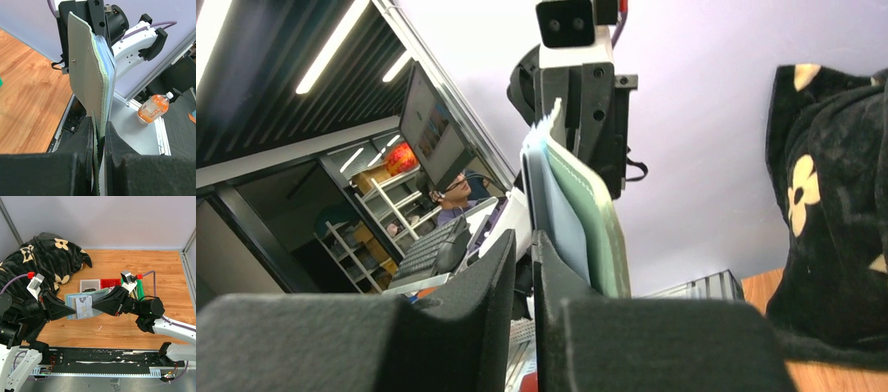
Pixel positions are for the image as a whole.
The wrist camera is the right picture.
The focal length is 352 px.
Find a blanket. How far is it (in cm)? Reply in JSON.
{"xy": [841, 212], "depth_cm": 41.4}
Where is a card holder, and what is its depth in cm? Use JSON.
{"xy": [591, 216], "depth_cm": 12.5}
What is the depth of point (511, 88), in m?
0.36
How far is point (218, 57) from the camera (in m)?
2.41
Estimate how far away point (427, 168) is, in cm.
87.9
